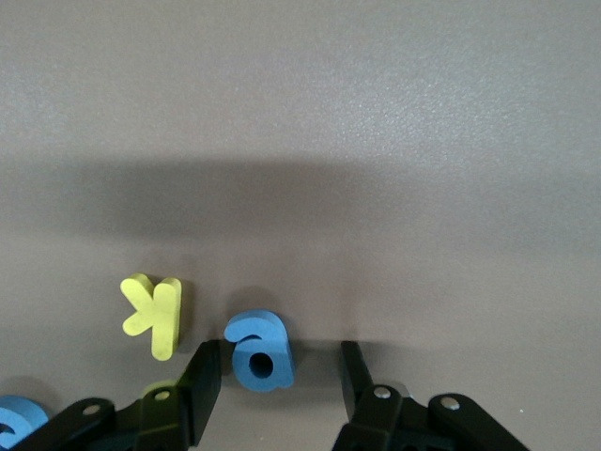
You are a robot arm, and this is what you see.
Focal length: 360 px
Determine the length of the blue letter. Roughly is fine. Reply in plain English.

Estimated 0.03 m.

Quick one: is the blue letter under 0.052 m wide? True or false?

true

